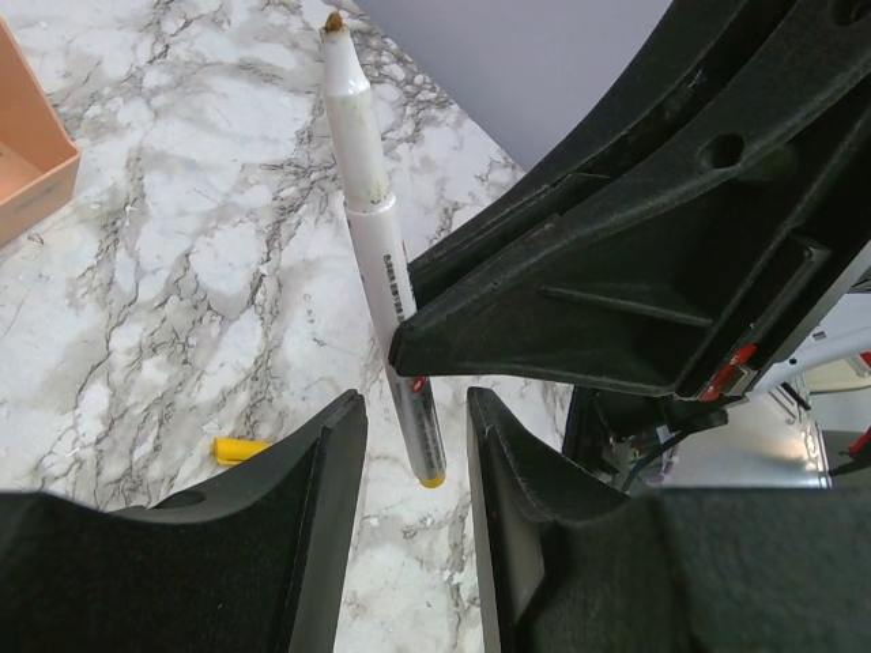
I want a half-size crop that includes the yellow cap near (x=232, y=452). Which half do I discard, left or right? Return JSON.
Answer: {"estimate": "right"}
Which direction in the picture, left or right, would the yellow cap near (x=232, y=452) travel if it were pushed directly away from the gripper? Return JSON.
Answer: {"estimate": "left"}
